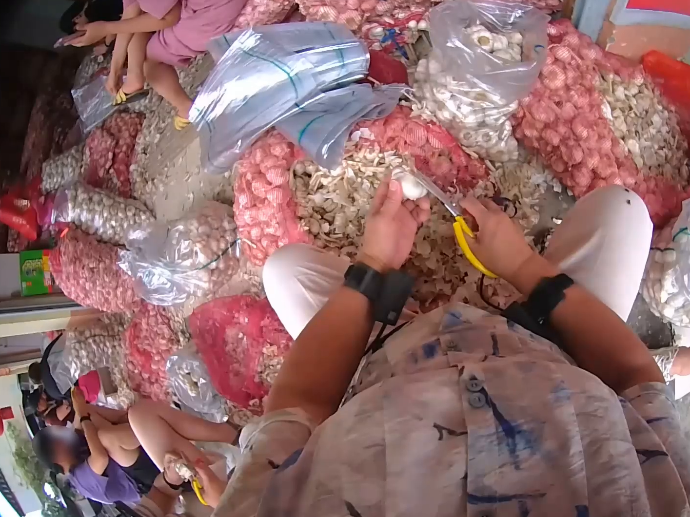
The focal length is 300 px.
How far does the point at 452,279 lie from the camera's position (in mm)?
731

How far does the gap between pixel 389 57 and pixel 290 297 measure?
0.819 m

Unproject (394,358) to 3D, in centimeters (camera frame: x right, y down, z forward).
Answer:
(5.3, 11.0, 31.5)

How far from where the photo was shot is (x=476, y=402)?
17.7cm

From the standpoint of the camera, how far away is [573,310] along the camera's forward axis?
27.5 cm

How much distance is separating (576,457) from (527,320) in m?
0.247

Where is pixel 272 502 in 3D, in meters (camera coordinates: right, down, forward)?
(-0.058, 0.165, 0.153)

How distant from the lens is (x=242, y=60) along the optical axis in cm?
73.5

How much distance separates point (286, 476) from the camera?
0.574 feet

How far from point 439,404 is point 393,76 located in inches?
38.60

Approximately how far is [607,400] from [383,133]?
72.2 cm

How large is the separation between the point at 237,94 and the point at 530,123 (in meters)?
0.906

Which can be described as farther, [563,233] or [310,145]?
[310,145]

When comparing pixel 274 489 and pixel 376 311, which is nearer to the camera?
pixel 274 489

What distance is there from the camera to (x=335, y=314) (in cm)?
38.2

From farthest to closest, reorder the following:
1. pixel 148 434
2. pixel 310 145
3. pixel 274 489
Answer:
1. pixel 148 434
2. pixel 310 145
3. pixel 274 489

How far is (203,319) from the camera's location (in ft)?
3.941

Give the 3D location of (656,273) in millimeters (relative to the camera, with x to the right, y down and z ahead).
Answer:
(711, 19, 410)

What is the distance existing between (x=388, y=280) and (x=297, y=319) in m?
0.188

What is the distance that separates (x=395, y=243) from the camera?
0.415m

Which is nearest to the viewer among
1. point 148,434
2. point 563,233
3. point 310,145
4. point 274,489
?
point 274,489

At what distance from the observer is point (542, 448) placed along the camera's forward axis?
12.8cm
